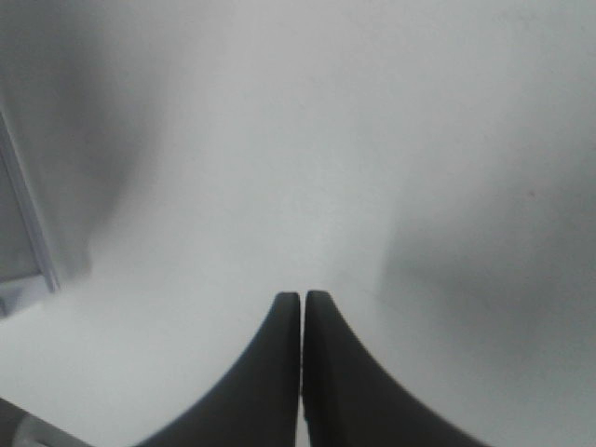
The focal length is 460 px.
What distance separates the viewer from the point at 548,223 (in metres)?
0.16

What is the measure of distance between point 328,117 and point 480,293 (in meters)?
0.09

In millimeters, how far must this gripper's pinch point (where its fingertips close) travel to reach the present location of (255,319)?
76

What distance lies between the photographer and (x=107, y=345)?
216mm

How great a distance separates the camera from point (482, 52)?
0.16 meters

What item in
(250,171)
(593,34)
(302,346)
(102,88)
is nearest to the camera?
(302,346)

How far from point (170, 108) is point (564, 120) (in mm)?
153

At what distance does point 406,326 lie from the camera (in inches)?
6.81

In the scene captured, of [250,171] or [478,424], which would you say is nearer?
[478,424]

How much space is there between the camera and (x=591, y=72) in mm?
153

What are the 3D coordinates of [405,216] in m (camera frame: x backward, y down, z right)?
(-0.173, 0.004, 0.040)

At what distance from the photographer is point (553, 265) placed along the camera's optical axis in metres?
0.16

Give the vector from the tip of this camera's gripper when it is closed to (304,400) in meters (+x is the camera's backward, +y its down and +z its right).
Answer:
(0.012, 0.014, 0.001)

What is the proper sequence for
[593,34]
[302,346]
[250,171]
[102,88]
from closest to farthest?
1. [302,346]
2. [593,34]
3. [250,171]
4. [102,88]

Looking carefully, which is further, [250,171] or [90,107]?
[90,107]

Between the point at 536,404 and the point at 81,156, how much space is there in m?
0.21

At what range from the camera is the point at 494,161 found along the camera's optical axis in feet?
0.53

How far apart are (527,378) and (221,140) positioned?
14.6 centimetres

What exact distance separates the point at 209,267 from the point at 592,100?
0.15 meters

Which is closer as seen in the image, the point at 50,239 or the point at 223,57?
the point at 223,57

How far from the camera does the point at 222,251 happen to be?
197 millimetres

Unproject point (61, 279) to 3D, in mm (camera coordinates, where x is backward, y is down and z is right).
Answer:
(-224, 36, -113)

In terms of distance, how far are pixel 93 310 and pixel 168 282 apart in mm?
43

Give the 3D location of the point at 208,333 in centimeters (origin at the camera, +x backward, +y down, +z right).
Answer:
(-20.0, 5.5, -3.8)

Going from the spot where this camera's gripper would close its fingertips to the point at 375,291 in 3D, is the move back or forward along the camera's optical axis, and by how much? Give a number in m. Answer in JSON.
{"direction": "forward", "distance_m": 0.056}

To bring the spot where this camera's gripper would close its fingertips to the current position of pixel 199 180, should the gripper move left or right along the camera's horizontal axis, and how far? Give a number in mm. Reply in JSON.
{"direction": "left", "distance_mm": 43}

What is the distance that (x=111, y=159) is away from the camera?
8.47 inches
